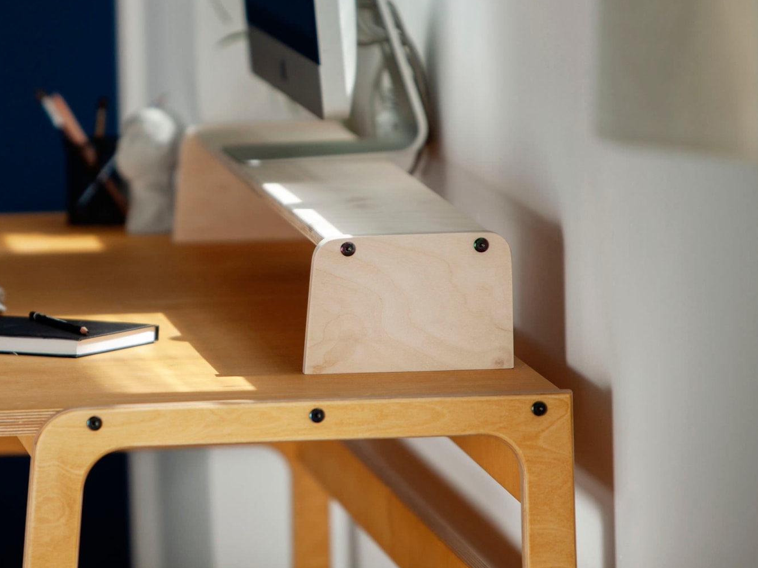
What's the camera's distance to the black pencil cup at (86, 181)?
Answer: 3.07 m.
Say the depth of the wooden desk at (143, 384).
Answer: 2.12 m.
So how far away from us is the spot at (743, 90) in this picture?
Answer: 1.58 m.
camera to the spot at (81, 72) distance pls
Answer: 3.80 m.
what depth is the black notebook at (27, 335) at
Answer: 2.24 m.
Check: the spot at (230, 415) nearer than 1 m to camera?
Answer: Nope.
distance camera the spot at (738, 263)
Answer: 1.97 m.
